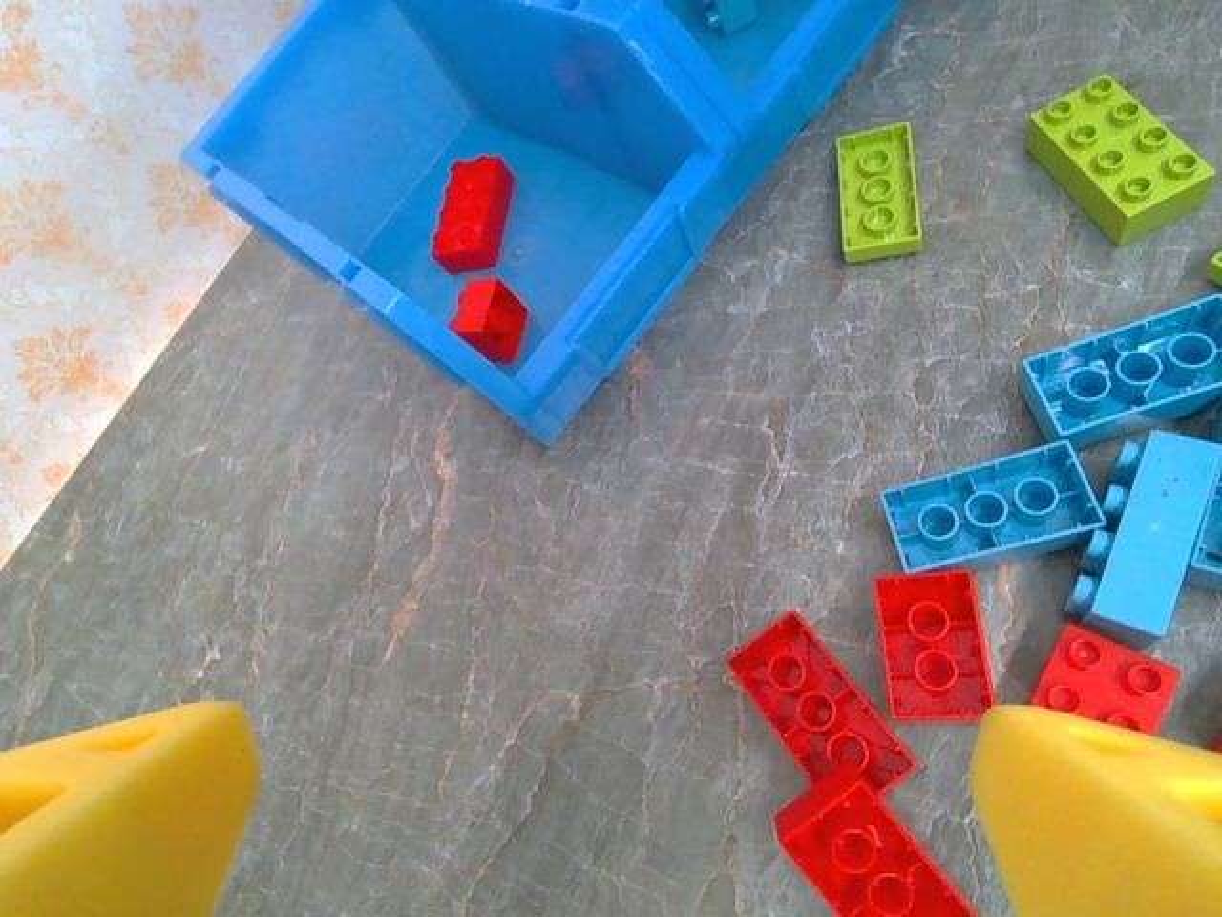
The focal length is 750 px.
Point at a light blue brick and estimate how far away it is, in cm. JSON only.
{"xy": [1028, 505], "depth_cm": 25.8}
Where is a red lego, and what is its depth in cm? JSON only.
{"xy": [936, 658], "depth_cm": 24.8}
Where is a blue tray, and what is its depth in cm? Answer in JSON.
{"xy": [634, 119], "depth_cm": 33.7}
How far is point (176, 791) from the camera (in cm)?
7.8
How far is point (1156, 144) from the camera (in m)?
0.277
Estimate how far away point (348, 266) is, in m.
0.298
